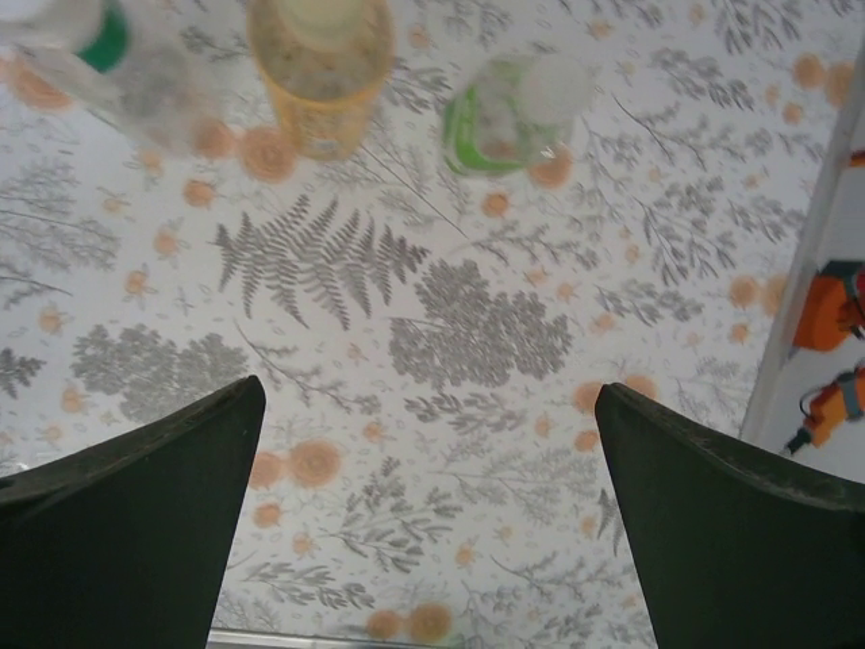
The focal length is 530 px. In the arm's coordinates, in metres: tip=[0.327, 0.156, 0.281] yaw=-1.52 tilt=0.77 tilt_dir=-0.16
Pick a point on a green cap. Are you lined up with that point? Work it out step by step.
Green cap: at (102, 39)
Where the gripper would land if lowered straight down: (366, 307)
Offset right in the image ≈ -0.114 m
Offset up in the image ≈ 0.124 m
Image right, in the arm's axes = (cos(yaw), sin(yaw)) = (cos(-1.52), sin(-1.52)) = (0.051, -0.999)
Image up, in the arm's axes = (-sin(yaw), cos(yaw)) = (0.999, 0.051)
Move = offset right * image right + offset up * image up = -0.114 * (0.051, -0.999) + 0.124 * (0.999, 0.051) = (0.118, 0.120) m
Goal = tip + move = (0.327, 0.156) + (0.118, 0.120) = (0.445, 0.276) m
Length of the move = sqrt(0.118^2 + 0.120^2) = 0.168 m
Lined up (within 0.02 m)? 0.168 >= 0.02, so no
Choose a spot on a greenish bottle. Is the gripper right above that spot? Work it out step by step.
Greenish bottle: at (493, 122)
Where the gripper would land if lowered straight down: (366, 307)
Offset right in the image ≈ 0.067 m
Offset up in the image ≈ 0.115 m
Image right, in the arm's axes = (cos(yaw), sin(yaw)) = (cos(-1.52), sin(-1.52)) = (0.051, -0.999)
Image up, in the arm's axes = (-sin(yaw), cos(yaw)) = (0.999, 0.051)
Move = offset right * image right + offset up * image up = 0.067 * (0.051, -0.999) + 0.115 * (0.999, 0.051) = (0.118, -0.061) m
Goal = tip + move = (0.327, 0.156) + (0.118, -0.061) = (0.445, 0.095) m
Length of the move = sqrt(0.118^2 + (-0.061)^2) = 0.133 m
Lined up (within 0.02 m)? 0.133 >= 0.02, so no
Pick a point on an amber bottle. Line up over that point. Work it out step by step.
Amber bottle: at (319, 95)
Where the gripper would land if lowered straight down: (366, 307)
Offset right in the image ≈ -0.030 m
Offset up in the image ≈ 0.107 m
Image right, in the arm's axes = (cos(yaw), sin(yaw)) = (cos(-1.52), sin(-1.52)) = (0.051, -0.999)
Image up, in the arm's axes = (-sin(yaw), cos(yaw)) = (0.999, 0.051)
Move = offset right * image right + offset up * image up = -0.030 * (0.051, -0.999) + 0.107 * (0.999, 0.051) = (0.105, 0.035) m
Goal = tip + move = (0.327, 0.156) + (0.105, 0.035) = (0.432, 0.191) m
Length of the move = sqrt(0.105^2 + 0.035^2) = 0.111 m
Lined up before the move (within 0.02 m)? 0.111 >= 0.02, so no
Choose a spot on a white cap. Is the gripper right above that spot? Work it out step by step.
White cap: at (548, 88)
Where the gripper would land if lowered straight down: (366, 307)
Offset right in the image ≈ 0.082 m
Offset up in the image ≈ 0.122 m
Image right, in the arm's axes = (cos(yaw), sin(yaw)) = (cos(-1.52), sin(-1.52)) = (0.051, -0.999)
Image up, in the arm's axes = (-sin(yaw), cos(yaw)) = (0.999, 0.051)
Move = offset right * image right + offset up * image up = 0.082 * (0.051, -0.999) + 0.122 * (0.999, 0.051) = (0.126, -0.076) m
Goal = tip + move = (0.327, 0.156) + (0.126, -0.076) = (0.453, 0.080) m
Length of the move = sqrt(0.126^2 + (-0.076)^2) = 0.147 m
Lined up (within 0.02 m)? 0.147 >= 0.02, so no
